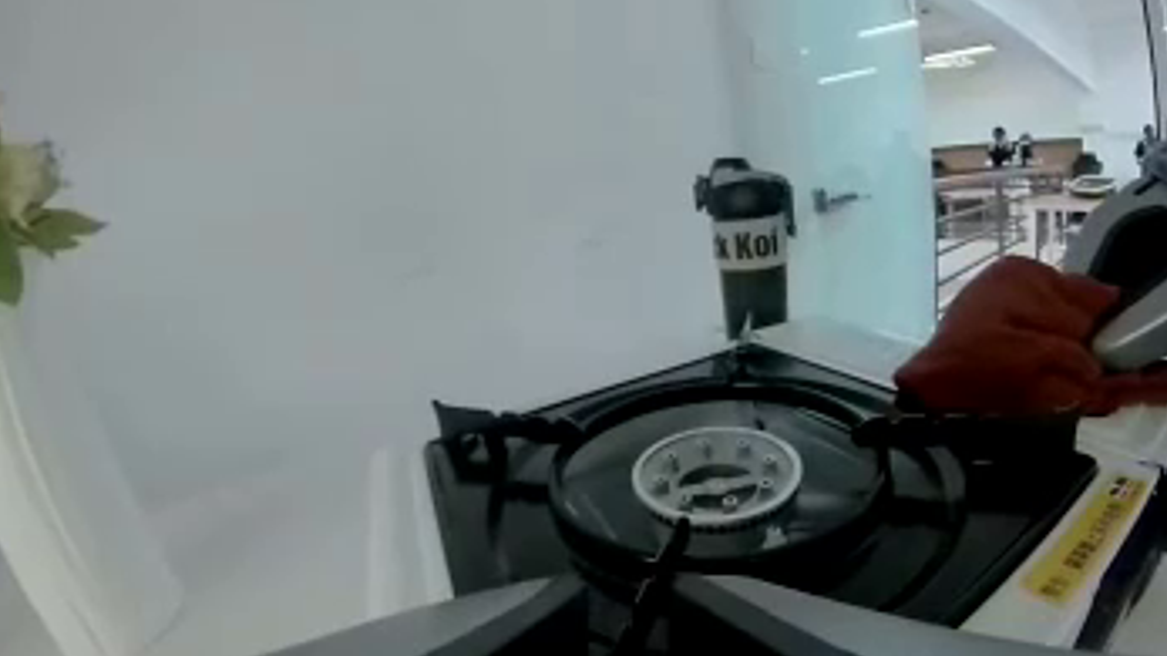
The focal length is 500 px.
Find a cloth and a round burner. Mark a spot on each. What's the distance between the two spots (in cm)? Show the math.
Cloth: at (1007, 351), depth ≈ 19.4 cm
Round burner: at (707, 479), depth ≈ 20.3 cm
Gap in the image plane ≈ 14.6 cm
Depth gap = 20.3 - 19.4 = 0.9 cm
Distance = √(gap in the image plane² + depth gap²) = √(14.6² + 0.9²) = 14.6 cm
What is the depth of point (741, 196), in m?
0.506
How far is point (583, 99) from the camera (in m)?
1.062
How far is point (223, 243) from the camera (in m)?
0.730
